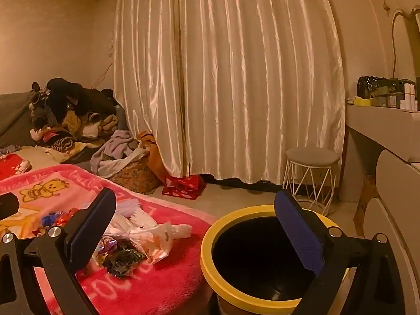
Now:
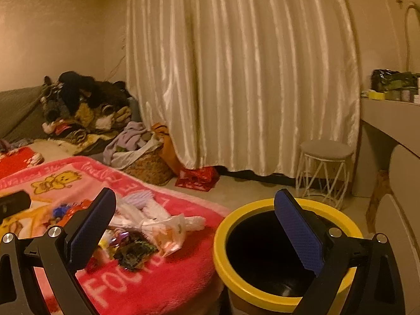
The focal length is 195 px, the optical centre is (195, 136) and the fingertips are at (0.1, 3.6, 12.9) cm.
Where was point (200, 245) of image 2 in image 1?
[187, 252]
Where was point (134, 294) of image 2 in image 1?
[124, 301]
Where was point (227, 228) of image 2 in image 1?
[214, 235]
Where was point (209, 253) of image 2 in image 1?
[196, 260]
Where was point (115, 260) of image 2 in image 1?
[104, 268]
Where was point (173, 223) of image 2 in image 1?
[160, 231]
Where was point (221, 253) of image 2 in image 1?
[208, 259]
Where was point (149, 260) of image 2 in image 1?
[137, 267]
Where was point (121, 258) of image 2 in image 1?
[110, 266]
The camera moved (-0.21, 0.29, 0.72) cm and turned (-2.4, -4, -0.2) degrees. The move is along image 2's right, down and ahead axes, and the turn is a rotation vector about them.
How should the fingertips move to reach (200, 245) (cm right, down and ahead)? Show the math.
Same point in image 1: (187, 252)
Lens distortion: too large to triangulate
Estimated depth ≈ 31.4 cm
Right of the camera ≈ 0.9 cm
Down from the camera ≈ 19.8 cm
Offset = (right, down, depth) − fingertips = (0.9, 19.8, 31.4) − (0.1, 3.6, 12.9) = (0.8, 16.2, 18.5) cm
Between the fingers? no
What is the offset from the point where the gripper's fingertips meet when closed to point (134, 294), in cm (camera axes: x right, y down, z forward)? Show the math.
Same point in image 1: (124, 301)
Lens distortion: too large to triangulate
Estimated depth ≈ 19.5 cm
Right of the camera ≈ -8.6 cm
Down from the camera ≈ 22.2 cm
Offset = (right, down, depth) − fingertips = (-8.6, 22.2, 19.5) − (0.1, 3.6, 12.9) = (-8.7, 18.6, 6.6) cm
Between the fingers? no
